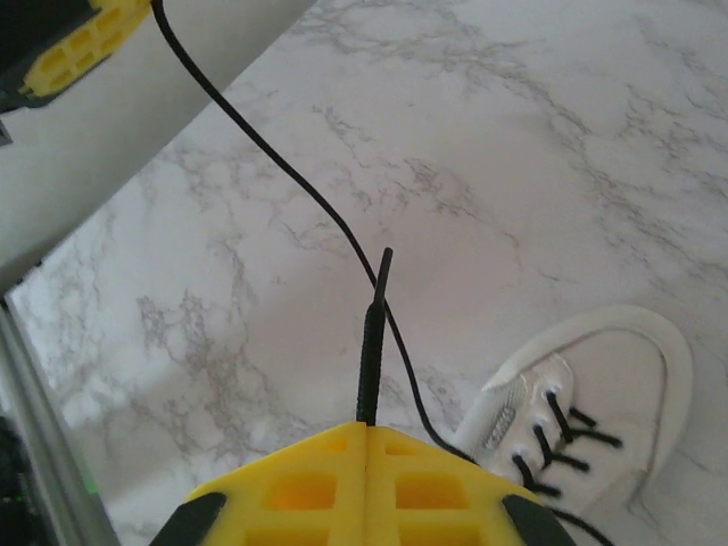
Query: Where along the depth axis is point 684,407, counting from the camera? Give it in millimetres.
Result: Maybe 209 millimetres.
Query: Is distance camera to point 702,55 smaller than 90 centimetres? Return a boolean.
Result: true
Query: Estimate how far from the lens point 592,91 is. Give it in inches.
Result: It's roughly 14.3 inches from the lens.
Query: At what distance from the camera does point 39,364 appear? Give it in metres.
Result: 0.435 metres, roughly.
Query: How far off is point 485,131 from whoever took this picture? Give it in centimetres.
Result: Maybe 38.1 centimetres.
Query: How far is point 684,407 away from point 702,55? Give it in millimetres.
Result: About 291 millimetres.
